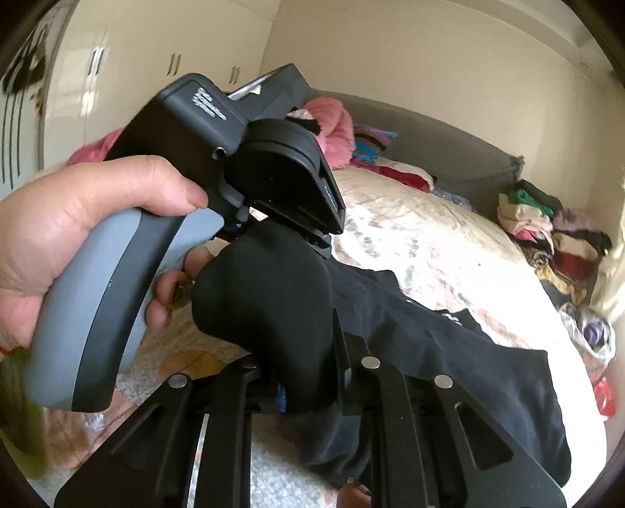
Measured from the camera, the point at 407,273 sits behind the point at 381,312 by 12.5 centimetres.
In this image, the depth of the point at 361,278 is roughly 27.7 centimetres.
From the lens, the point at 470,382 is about 17.8 centimetres away.
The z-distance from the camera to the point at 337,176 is 104.7 centimetres.
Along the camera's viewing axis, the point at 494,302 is 36.2 centimetres out.
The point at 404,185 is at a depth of 138.9 centimetres.
